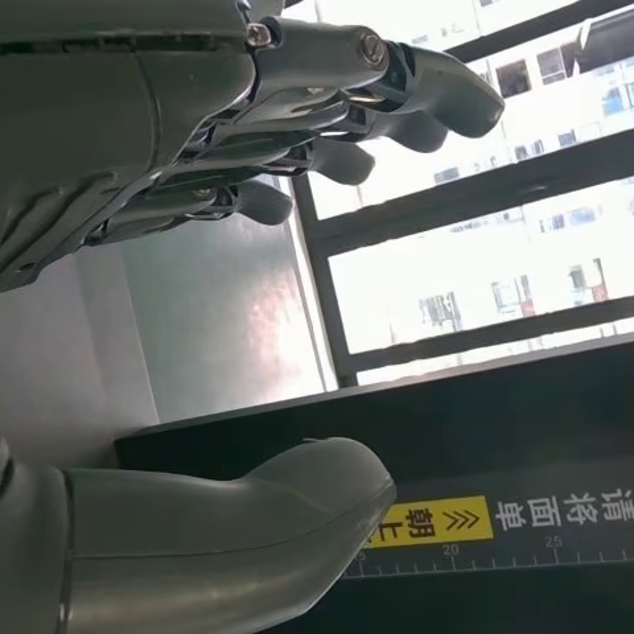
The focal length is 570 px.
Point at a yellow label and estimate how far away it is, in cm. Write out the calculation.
Pixel: (436, 521)
Edge pixels: (427, 500), (430, 544)
Size in the image = sqrt((430 - 427)^2 + (544 - 500)^2) = 44 px
Actual size: about 2.0 cm
Depth = focal length * actual size / size in the image = 570 * 2.0 / 44 = 25.9 cm
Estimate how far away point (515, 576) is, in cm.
25.0
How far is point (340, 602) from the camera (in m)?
0.278
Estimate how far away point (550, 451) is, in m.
0.242
